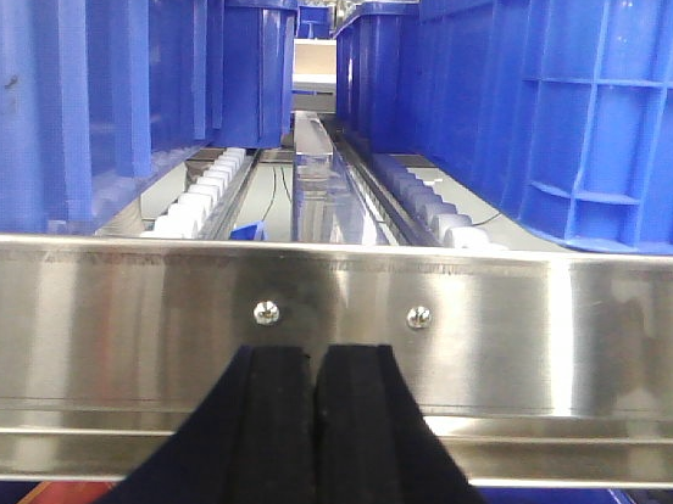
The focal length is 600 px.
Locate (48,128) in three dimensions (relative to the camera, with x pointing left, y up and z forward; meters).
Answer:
(0.118, 0.051, 0.239)

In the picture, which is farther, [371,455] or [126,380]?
[126,380]

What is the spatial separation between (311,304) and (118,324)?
0.072 metres

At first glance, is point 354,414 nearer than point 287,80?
Yes

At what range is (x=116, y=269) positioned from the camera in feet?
0.715

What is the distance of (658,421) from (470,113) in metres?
0.249

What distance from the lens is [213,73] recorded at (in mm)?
636

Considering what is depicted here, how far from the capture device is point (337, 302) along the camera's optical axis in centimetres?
23.2

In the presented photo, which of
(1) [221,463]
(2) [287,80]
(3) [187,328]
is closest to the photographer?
(1) [221,463]

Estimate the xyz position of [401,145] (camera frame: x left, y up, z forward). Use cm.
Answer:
(-7.4, 12.1, 68.2)

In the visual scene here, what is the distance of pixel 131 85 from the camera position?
32.6 centimetres

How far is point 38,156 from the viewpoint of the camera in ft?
0.772

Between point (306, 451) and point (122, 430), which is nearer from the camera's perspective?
point (306, 451)

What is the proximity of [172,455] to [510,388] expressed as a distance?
18.9 centimetres

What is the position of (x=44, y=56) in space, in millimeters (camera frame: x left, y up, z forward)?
(115, 77, 229)

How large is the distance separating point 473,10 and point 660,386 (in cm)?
29.5

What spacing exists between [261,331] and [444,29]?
39.1cm

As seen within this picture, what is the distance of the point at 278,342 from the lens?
222mm

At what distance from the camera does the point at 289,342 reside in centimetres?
22.5

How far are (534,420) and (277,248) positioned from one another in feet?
0.394

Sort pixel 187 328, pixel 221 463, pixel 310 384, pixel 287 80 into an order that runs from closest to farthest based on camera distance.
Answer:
pixel 221 463
pixel 310 384
pixel 187 328
pixel 287 80

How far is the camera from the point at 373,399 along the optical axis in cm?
9.3

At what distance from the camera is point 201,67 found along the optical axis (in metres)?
0.543
